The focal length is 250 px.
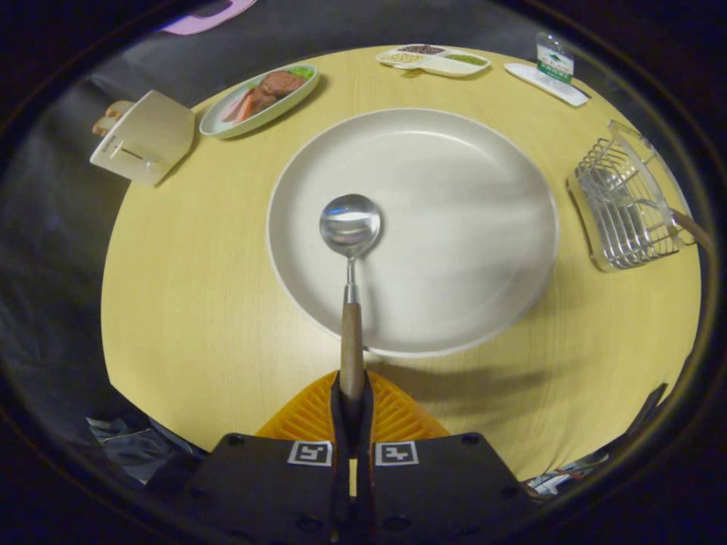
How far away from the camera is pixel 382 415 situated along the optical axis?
91 millimetres

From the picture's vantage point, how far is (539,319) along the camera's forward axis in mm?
146

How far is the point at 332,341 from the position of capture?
174 millimetres

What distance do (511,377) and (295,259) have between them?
0.189 metres

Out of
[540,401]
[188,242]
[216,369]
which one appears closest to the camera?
[540,401]

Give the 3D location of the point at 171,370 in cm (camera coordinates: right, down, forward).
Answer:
(-21.4, 12.3, 19.3)

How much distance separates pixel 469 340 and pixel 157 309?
1.044ft

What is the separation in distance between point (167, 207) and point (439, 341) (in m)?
0.376

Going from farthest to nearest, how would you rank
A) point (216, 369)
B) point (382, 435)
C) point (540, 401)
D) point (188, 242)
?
point (188, 242) > point (216, 369) > point (540, 401) > point (382, 435)

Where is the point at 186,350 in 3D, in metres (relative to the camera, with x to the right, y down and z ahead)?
(-0.180, 0.090, 0.194)

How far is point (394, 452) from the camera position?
0.058 m

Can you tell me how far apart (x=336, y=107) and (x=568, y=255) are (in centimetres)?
30.5

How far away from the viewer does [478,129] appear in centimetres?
15.7

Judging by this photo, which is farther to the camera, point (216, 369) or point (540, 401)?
point (216, 369)

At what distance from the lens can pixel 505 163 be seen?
0.157 metres

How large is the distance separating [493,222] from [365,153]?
0.126 meters

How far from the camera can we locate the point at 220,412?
0.563 feet

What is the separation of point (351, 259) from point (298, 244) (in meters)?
0.046

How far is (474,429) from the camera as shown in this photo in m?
0.136

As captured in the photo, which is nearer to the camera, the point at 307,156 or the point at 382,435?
the point at 382,435

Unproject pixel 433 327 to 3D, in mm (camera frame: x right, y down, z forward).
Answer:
(45, 40, 151)

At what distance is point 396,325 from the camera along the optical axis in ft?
0.522

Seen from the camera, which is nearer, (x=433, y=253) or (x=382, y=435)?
(x=382, y=435)
